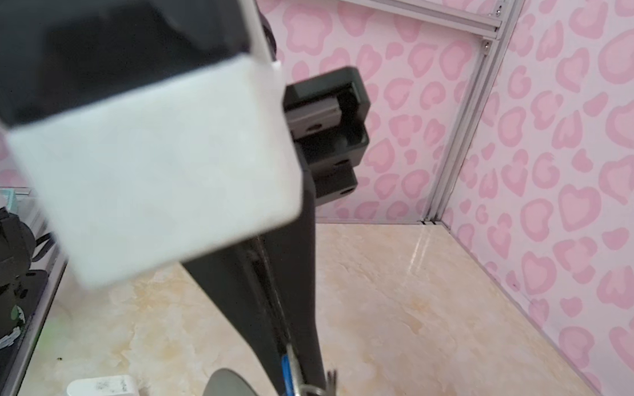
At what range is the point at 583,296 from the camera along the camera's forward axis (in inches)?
22.91

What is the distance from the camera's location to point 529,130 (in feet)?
2.30

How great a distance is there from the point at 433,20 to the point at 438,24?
0.05 metres

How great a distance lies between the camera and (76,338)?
1.487 feet

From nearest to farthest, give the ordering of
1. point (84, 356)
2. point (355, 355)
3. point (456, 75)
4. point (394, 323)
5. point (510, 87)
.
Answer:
1. point (84, 356)
2. point (355, 355)
3. point (394, 323)
4. point (510, 87)
5. point (456, 75)

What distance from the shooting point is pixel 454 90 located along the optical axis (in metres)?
0.81

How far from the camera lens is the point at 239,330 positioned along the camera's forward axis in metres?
0.12

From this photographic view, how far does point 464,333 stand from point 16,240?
577mm

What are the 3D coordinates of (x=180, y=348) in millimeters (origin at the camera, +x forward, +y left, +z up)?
(467, 164, -171)

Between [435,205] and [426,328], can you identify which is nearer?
[426,328]

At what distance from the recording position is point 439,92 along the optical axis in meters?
0.81

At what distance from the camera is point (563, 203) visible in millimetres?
625

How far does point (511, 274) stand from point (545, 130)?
256mm

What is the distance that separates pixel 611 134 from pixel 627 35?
13.6cm

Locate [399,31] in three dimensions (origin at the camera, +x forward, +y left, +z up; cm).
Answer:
(73.0, -15.8, 29.3)

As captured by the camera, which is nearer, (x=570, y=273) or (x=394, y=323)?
(x=394, y=323)

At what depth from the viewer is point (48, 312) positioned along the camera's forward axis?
48.3cm

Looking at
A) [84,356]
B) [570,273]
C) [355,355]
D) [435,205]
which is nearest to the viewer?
[84,356]

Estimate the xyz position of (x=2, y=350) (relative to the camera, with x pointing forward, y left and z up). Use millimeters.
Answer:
(417, 333, -152)

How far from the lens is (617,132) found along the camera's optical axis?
1.819 ft

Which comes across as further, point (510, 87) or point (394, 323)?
point (510, 87)

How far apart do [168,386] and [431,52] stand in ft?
2.28

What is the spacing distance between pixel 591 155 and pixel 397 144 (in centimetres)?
36.2
